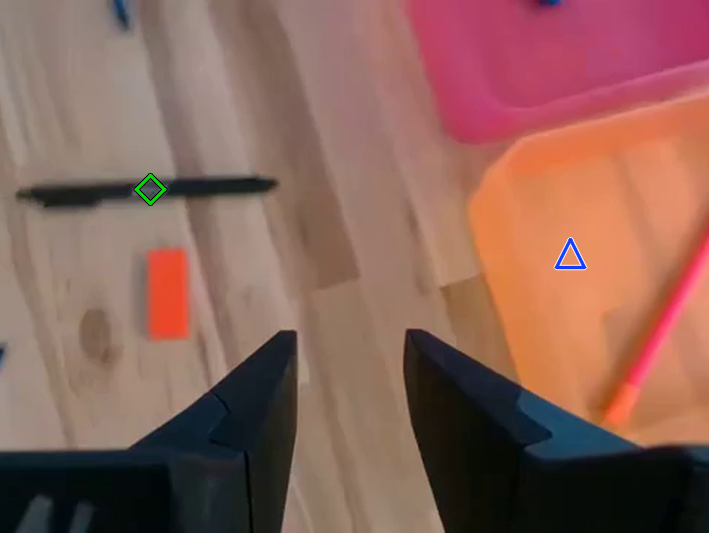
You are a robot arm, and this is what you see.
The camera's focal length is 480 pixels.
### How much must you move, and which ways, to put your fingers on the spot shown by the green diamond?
4.1 inches left, 0.0 inches up, 7.1 inches forward.

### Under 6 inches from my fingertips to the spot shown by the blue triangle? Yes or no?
No.

